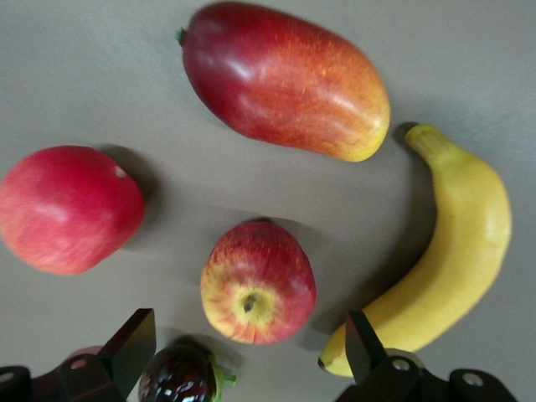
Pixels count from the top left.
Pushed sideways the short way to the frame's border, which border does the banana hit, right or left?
right
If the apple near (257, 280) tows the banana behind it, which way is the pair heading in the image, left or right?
left
